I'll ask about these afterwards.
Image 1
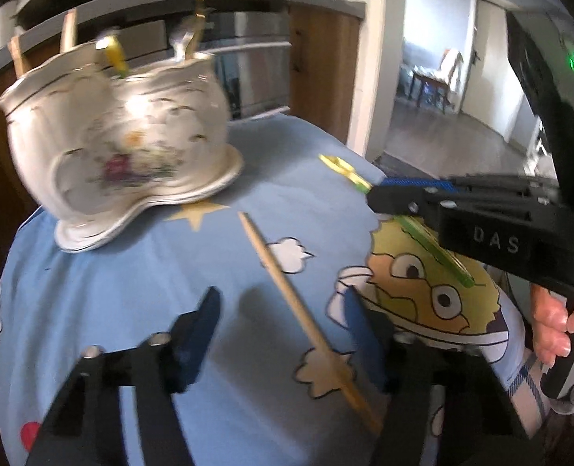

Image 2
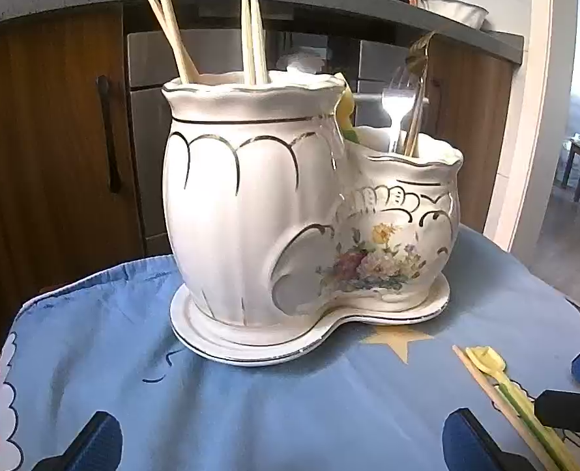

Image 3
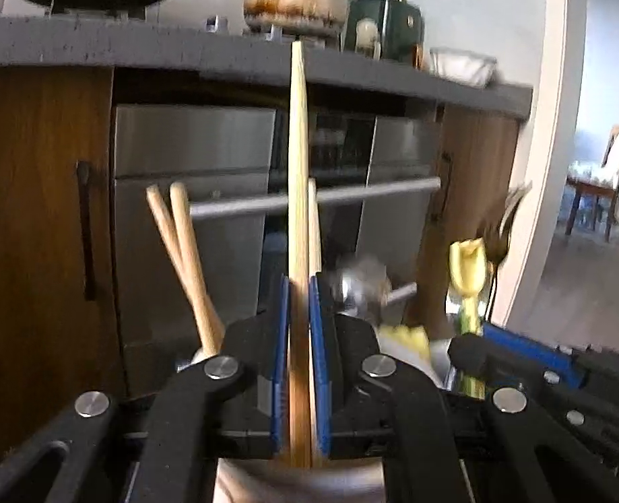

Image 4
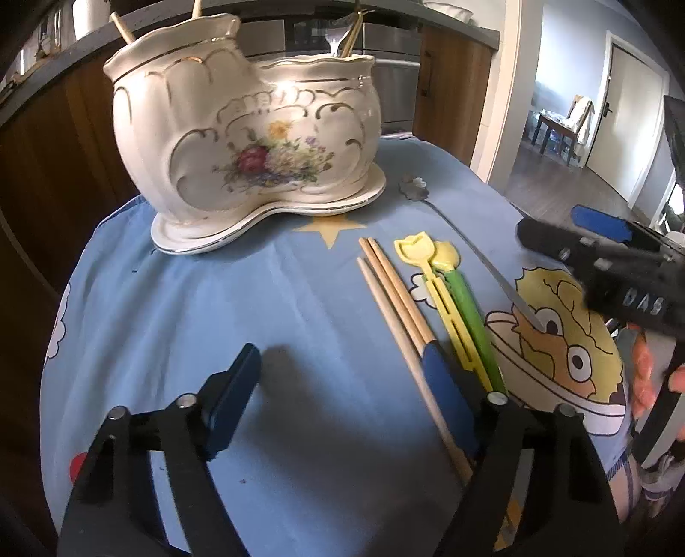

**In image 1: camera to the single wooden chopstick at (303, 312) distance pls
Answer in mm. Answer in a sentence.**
As far as I can tell, the single wooden chopstick at (303, 312) is 132 mm from the camera.

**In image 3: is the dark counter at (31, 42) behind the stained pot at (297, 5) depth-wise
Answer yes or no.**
no

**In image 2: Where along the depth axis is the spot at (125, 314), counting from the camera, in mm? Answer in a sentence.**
Seen from the camera, the spot at (125, 314) lies at a depth of 243 mm.

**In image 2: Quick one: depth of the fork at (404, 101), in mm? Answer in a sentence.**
As far as I can tell, the fork at (404, 101) is 256 mm from the camera.

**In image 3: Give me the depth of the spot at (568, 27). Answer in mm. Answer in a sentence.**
Measured from the camera, the spot at (568, 27) is 830 mm away.

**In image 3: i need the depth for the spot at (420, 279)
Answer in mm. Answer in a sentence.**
The spot at (420, 279) sits 881 mm from the camera.

